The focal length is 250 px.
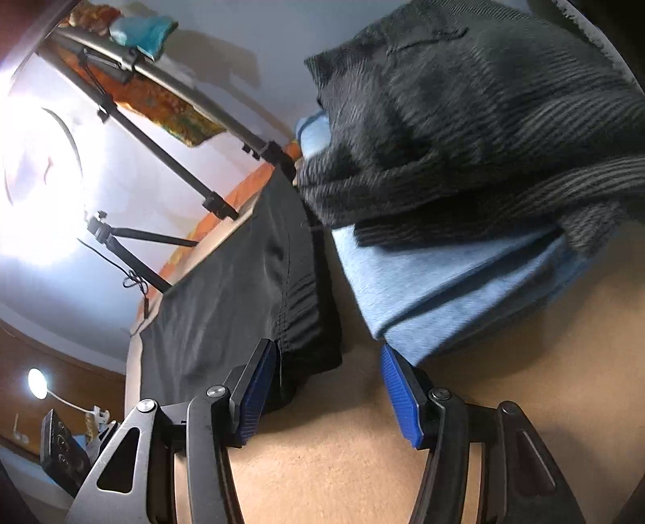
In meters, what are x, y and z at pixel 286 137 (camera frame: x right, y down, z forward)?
(-0.057, -0.212, 0.325)

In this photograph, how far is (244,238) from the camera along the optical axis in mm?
243

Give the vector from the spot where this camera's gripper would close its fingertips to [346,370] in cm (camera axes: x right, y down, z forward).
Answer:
(1.1, 1.7, 0.8)

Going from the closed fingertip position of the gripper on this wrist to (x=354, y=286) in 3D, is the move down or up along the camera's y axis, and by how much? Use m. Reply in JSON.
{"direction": "up", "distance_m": 0.033}

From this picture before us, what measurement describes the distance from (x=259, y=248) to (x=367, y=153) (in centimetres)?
16.2

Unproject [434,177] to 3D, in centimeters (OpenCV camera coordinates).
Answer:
(3.5, -3.2, 6.9)

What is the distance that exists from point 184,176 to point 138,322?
54.6 centimetres

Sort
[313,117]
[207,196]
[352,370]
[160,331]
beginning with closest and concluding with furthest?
[352,370] → [313,117] → [207,196] → [160,331]

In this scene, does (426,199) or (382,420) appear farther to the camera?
(382,420)

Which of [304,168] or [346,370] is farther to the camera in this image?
[346,370]

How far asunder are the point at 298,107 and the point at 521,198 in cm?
32.3

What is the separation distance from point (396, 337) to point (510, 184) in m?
0.07

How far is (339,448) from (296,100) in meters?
0.38

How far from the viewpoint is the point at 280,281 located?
0.18 m

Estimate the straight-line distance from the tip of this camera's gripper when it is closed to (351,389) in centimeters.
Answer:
2.9

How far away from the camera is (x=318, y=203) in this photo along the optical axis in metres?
0.09

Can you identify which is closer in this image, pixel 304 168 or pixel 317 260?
pixel 304 168

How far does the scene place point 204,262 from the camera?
0.30 metres

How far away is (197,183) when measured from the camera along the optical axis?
0.882 ft

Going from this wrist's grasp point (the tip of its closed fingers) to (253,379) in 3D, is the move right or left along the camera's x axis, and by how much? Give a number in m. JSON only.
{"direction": "left", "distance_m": 0.028}

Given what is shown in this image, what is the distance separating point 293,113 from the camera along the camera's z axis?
293 mm

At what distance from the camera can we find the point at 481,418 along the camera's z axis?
2.40 inches

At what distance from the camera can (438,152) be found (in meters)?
0.06

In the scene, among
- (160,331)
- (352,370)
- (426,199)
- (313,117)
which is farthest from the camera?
(160,331)

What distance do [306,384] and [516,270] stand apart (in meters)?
0.13

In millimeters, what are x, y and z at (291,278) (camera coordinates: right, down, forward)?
(-21, -1, 157)

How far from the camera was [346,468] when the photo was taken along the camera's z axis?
10.9 centimetres
